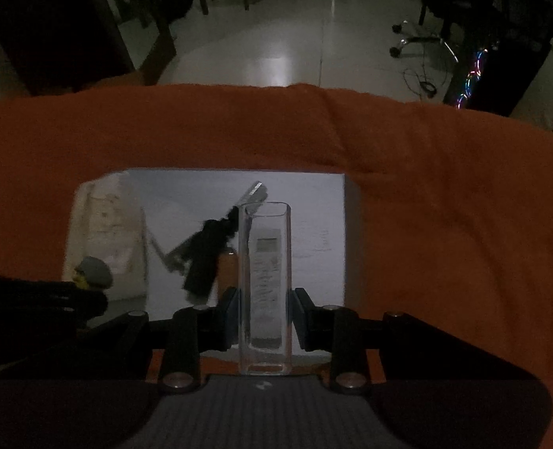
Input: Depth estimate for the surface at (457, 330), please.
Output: 305 millimetres.
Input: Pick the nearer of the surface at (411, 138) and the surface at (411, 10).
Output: The surface at (411, 138).
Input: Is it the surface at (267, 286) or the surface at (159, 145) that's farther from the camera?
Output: The surface at (159, 145).
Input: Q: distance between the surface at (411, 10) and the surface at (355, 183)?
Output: 2431 millimetres.
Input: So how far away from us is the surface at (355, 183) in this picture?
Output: 403 millimetres.
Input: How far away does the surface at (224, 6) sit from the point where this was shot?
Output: 1784 millimetres.
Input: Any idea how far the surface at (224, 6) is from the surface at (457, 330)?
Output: 2421 millimetres.
